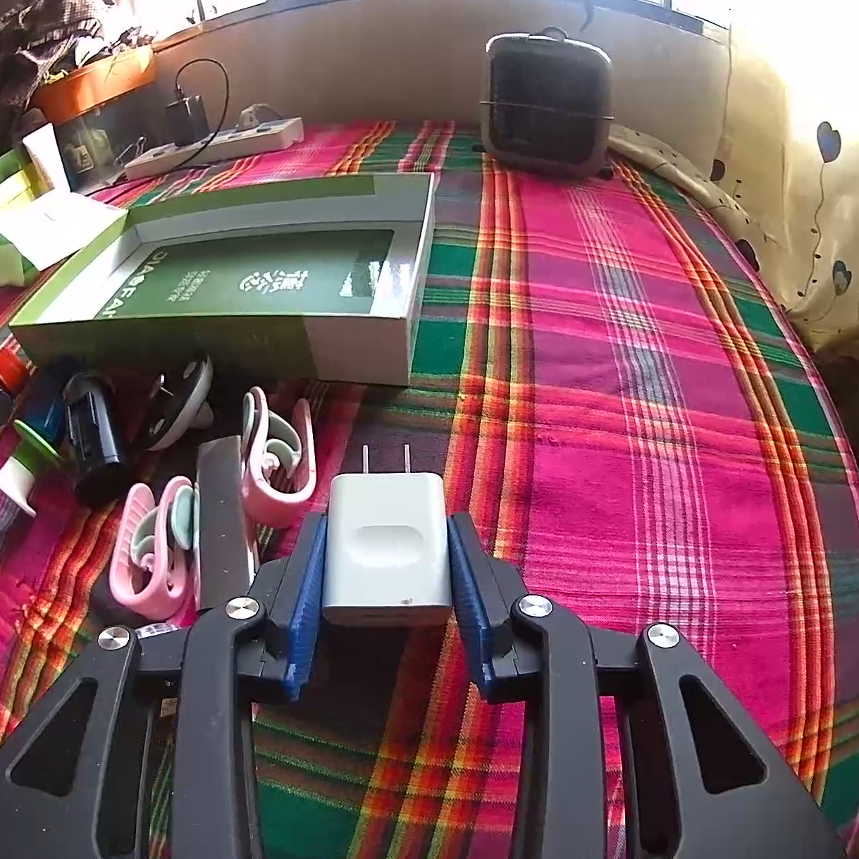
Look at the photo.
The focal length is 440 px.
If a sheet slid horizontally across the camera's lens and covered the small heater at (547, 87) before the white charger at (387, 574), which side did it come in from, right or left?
right
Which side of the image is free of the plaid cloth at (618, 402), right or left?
left
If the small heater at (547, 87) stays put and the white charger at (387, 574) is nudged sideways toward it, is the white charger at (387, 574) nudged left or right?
right
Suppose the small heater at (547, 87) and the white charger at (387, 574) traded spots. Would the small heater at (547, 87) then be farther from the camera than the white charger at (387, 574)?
no
